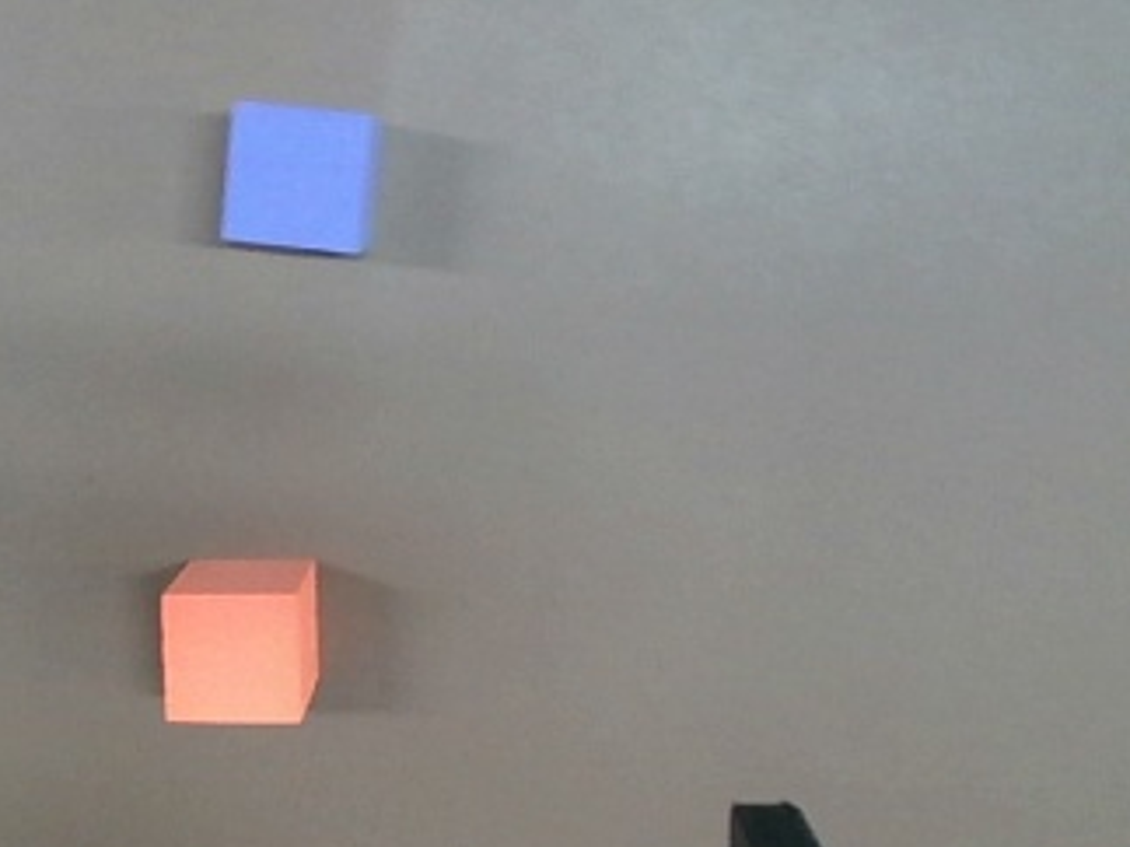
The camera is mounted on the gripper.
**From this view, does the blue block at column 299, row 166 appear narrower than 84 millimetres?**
yep

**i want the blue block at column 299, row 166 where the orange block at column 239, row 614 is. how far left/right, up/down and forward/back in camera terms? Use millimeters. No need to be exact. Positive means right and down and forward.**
[-29, 196, 27]

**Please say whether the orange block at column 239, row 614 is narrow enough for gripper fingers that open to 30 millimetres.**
nope

